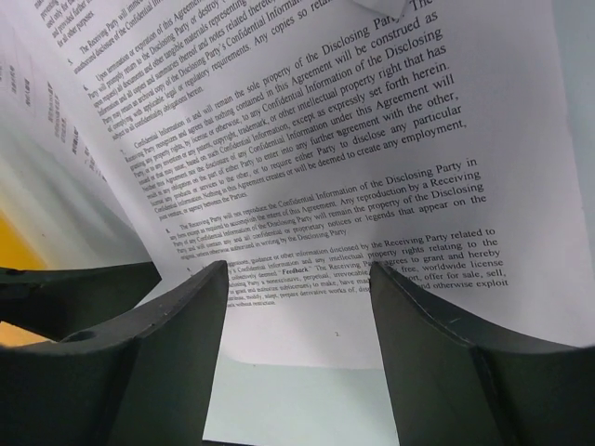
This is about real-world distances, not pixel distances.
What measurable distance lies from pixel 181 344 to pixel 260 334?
0.12m

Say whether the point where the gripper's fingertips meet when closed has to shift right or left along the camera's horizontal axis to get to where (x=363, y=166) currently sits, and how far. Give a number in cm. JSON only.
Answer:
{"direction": "right", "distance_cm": 2.2}

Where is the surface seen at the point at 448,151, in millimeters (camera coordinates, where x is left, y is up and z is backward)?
(-45, 22, -110)

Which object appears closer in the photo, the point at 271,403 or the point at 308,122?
the point at 308,122

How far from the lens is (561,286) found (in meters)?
0.11

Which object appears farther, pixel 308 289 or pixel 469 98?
pixel 308 289

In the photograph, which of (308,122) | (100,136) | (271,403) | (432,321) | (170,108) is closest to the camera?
(432,321)

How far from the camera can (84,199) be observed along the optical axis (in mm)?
237

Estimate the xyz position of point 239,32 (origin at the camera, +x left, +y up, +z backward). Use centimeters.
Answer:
(2.1, 6.6, -12.3)

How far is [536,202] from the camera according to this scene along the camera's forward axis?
0.10m

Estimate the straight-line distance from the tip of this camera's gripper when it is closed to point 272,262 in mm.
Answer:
26

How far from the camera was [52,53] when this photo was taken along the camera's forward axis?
0.577 feet

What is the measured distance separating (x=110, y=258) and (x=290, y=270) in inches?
6.43

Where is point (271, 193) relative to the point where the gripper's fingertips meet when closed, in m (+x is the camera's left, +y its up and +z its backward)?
(0.011, 0.030, -0.002)

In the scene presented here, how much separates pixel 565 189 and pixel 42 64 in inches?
9.25

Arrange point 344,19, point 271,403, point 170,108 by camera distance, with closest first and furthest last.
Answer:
1. point 344,19
2. point 170,108
3. point 271,403

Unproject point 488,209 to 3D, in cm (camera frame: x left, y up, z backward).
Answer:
(-5.9, 0.5, -11.3)

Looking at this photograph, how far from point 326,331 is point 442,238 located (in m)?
0.08

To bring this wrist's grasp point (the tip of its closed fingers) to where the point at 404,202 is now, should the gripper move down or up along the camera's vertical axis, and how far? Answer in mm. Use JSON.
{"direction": "up", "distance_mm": 25}

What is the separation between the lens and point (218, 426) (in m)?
0.32

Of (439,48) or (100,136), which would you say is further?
(100,136)

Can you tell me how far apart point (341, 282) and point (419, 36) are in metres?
0.10

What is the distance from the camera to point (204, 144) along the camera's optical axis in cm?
15.6

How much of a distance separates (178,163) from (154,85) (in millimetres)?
35

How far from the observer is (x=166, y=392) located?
0.08 metres

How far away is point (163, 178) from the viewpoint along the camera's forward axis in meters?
0.18

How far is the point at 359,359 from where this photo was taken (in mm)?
179
